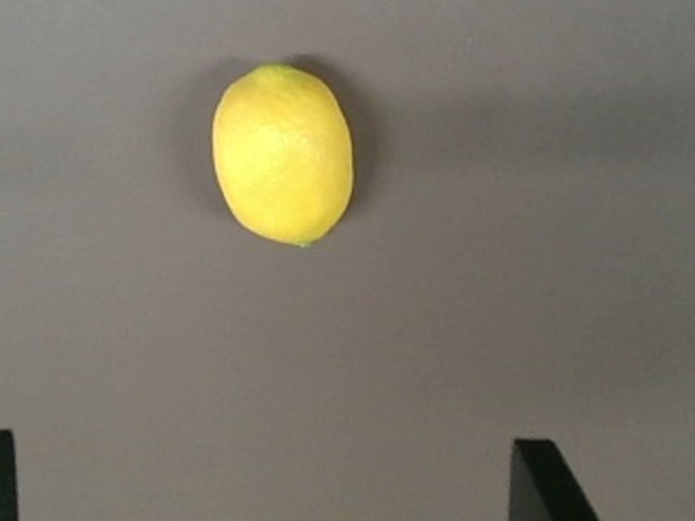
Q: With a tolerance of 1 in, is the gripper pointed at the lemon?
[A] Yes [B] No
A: [B]
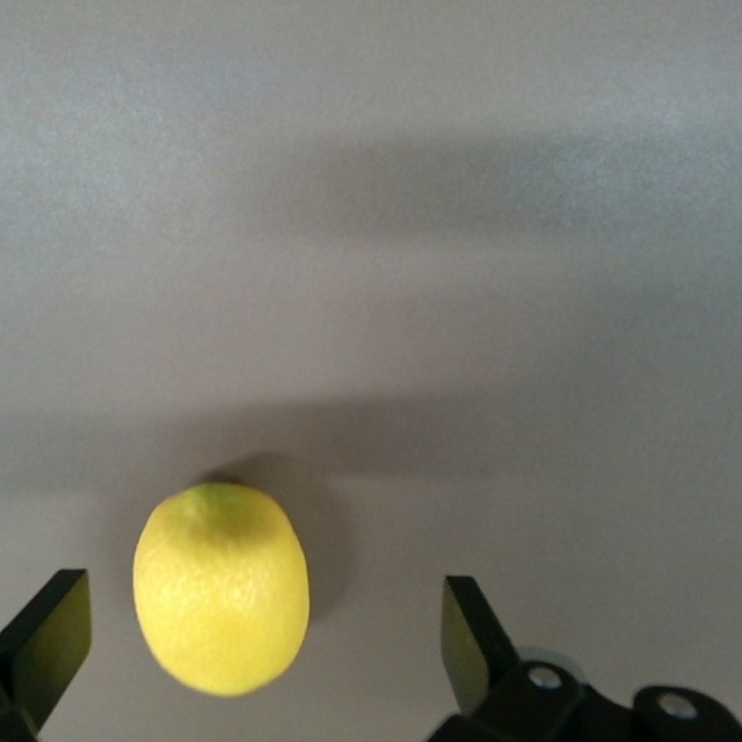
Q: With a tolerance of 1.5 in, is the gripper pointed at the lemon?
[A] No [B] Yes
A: [B]
